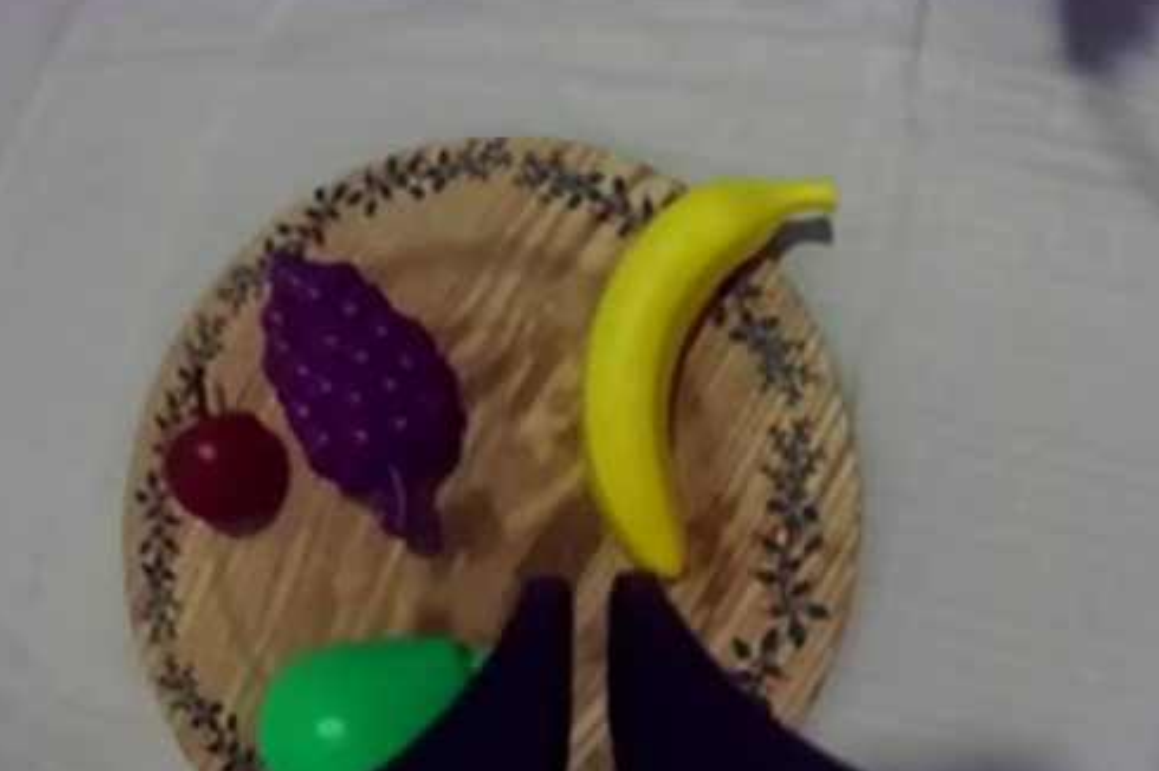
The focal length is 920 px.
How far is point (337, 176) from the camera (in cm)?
44.1
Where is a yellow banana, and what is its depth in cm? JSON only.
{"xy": [646, 365], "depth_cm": 33.3}
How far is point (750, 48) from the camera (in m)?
0.392
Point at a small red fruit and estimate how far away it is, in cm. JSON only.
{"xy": [225, 467], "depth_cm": 36.7}
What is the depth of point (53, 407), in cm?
45.9
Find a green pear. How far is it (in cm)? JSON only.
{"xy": [365, 710], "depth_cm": 30.9}
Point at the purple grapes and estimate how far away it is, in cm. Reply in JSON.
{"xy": [365, 389], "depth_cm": 34.0}
